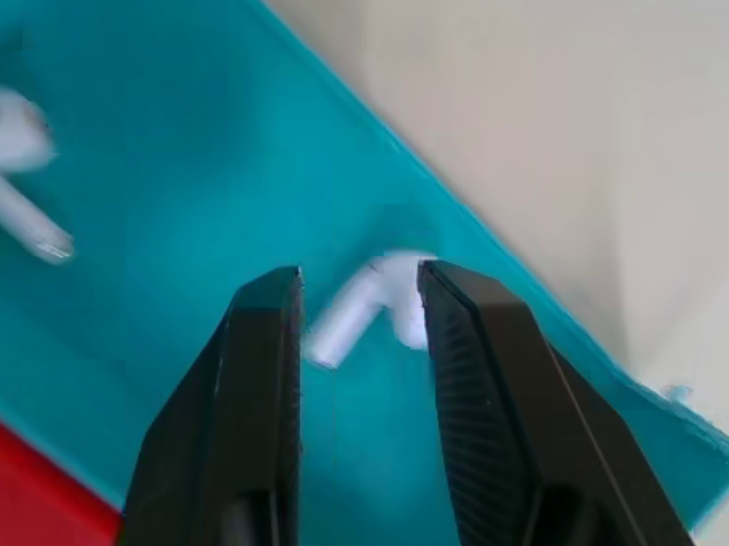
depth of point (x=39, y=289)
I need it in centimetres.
13.2 cm or so.

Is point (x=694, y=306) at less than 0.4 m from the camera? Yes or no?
yes

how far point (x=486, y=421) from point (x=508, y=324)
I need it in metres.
I'd say 0.011 m.

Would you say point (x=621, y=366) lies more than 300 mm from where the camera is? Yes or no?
no

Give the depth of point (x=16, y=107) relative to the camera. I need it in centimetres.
Looks like 11.7 cm.

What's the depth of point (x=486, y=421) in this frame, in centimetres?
Maybe 7.0 cm.

